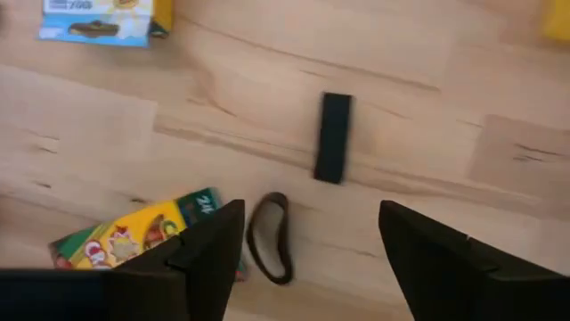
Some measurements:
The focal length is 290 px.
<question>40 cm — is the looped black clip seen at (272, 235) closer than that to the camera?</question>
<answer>Yes</answer>
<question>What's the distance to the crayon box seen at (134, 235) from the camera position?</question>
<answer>About 18.5 cm</answer>
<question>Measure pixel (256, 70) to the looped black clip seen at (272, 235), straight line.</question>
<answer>About 11.4 cm</answer>
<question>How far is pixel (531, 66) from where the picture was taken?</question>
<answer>About 17.8 cm</answer>
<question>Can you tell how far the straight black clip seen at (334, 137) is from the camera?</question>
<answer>About 19.0 cm</answer>
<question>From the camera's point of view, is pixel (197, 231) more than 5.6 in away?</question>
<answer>No</answer>
